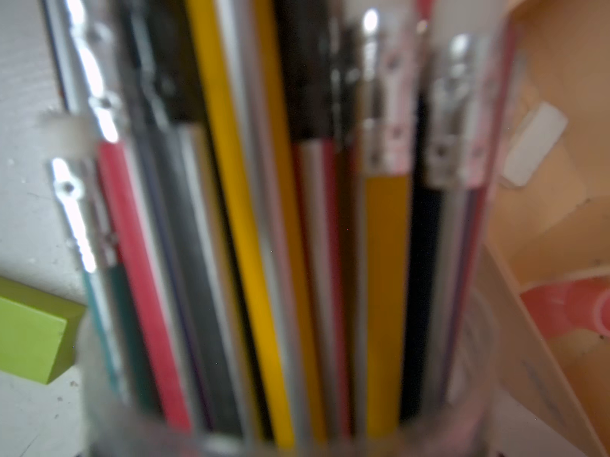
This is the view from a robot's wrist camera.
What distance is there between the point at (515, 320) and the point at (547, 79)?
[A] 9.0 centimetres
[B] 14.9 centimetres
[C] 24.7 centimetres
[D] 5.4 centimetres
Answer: [A]
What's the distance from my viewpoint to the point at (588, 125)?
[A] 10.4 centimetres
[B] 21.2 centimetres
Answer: [A]
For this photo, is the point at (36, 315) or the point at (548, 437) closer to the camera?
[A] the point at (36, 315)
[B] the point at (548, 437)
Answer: [A]
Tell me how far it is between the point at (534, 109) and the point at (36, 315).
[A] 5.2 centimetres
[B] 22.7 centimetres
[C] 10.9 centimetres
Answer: [B]
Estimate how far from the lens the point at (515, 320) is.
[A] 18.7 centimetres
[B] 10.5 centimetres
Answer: [B]
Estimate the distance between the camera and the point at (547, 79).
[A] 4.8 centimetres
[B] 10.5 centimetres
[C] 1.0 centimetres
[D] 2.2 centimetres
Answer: [B]
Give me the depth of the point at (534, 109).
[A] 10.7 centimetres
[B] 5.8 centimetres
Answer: [A]
